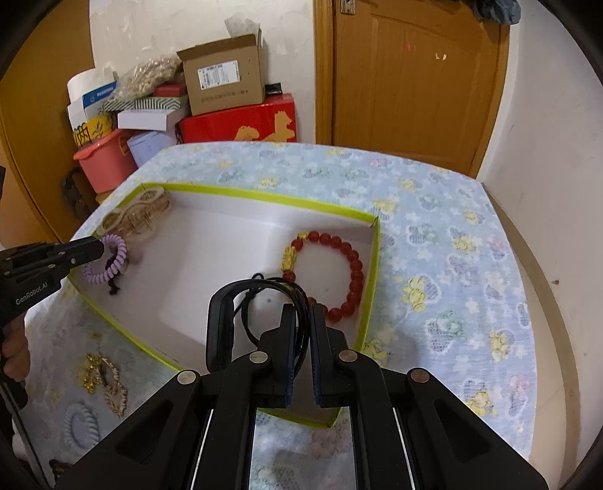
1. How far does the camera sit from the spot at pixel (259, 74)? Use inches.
~21.6 inches
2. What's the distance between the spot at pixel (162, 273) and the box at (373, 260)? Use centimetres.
~17.5 centimetres
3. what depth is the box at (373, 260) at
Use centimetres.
~15.1 centimetres
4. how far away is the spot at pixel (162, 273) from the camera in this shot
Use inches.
~7.1 inches
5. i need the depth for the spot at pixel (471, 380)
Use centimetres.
~11.2 centimetres
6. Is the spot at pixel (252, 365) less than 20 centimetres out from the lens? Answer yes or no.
yes
